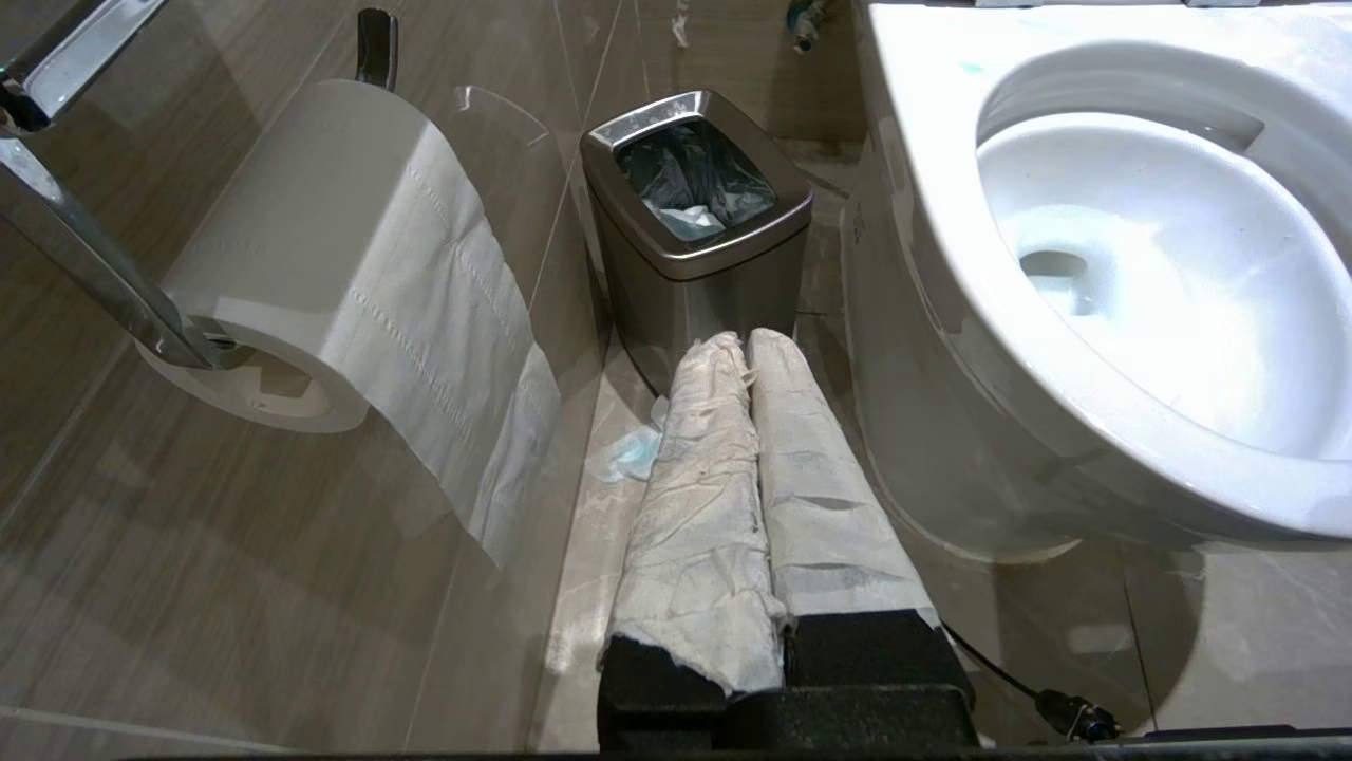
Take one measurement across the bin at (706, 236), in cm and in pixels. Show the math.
True size ≈ 22.7 cm
Endpoints: (602, 258), (810, 216)
Size in pixels = √((810 − 602)² + (258 − 216)²) = 212 px
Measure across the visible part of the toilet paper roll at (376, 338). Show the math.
True size ≈ 10.7 cm
Endpoints: (327, 431), (465, 176)
Size in pixels = √((465 − 327)² + (431 − 176)²) = 290 px
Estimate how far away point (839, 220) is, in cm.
106.0
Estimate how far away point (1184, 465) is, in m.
0.355
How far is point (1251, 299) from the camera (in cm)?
54.9
